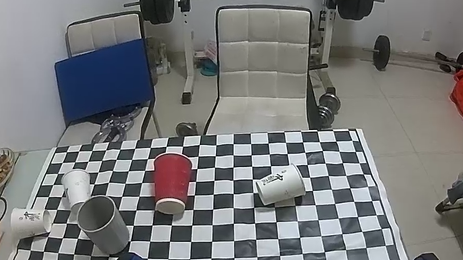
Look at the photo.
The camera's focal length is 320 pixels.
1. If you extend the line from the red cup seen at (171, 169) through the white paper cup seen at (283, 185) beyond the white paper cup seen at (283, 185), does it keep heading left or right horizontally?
right
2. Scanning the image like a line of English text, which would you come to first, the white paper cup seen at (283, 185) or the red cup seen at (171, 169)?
the red cup
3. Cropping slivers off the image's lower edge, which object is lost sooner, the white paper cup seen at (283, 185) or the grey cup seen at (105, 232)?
the grey cup
